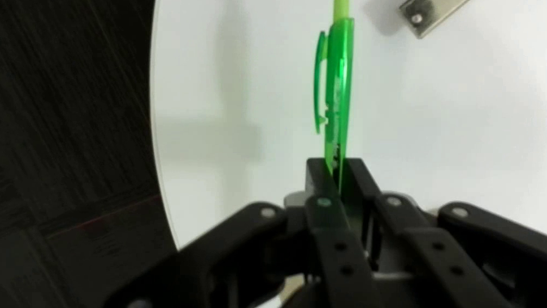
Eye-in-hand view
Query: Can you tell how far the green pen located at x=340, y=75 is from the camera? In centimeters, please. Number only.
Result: 15
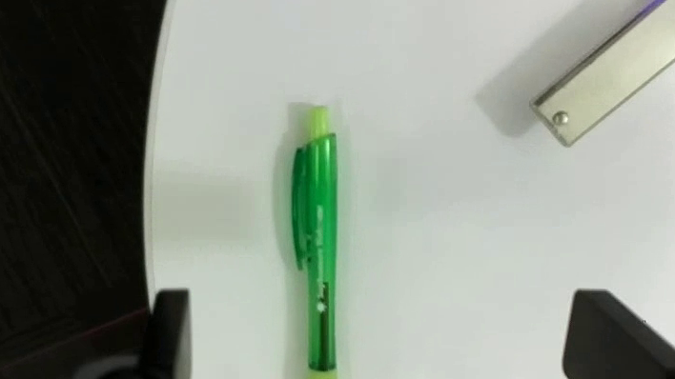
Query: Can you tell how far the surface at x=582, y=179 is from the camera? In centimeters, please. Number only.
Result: 24
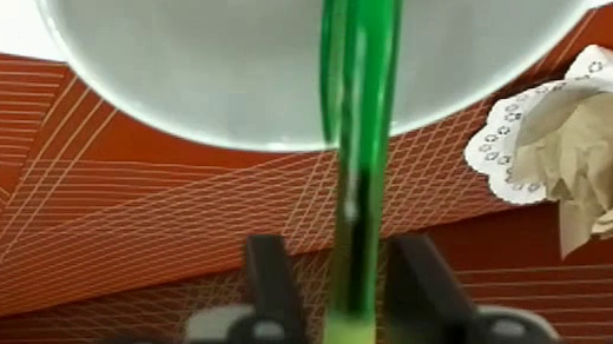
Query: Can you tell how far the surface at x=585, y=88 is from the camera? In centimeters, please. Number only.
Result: 84
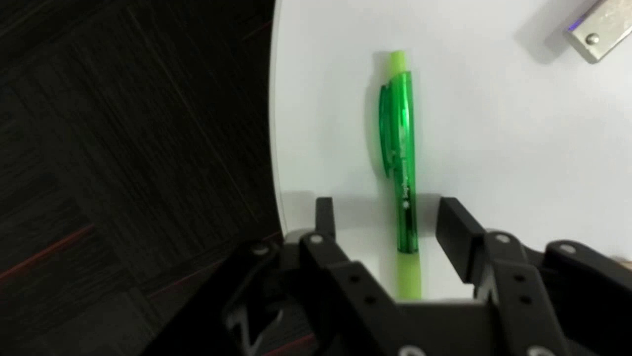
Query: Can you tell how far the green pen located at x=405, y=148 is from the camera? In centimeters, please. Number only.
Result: 16
